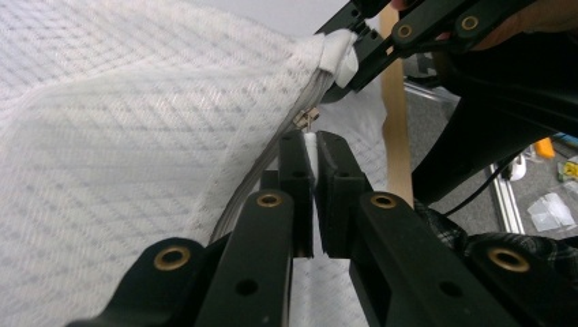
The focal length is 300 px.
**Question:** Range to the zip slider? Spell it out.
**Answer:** thirteen centimetres

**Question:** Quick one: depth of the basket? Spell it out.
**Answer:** not visible

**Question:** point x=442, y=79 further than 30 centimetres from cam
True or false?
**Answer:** false

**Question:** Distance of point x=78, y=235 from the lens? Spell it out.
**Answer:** thirteen centimetres

